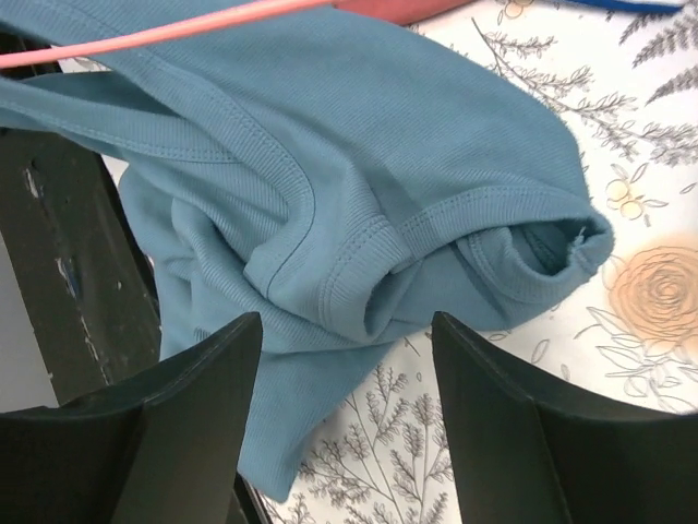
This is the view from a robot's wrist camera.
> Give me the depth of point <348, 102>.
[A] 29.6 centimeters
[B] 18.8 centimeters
[B] 18.8 centimeters
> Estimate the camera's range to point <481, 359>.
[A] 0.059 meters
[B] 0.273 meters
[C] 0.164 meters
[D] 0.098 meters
[D] 0.098 meters
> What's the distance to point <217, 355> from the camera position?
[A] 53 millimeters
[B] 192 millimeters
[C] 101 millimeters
[C] 101 millimeters
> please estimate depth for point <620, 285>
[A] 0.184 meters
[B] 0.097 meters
[A] 0.184 meters
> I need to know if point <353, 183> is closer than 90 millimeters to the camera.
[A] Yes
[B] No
[B] No
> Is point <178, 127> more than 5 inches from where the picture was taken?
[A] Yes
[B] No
[A] Yes
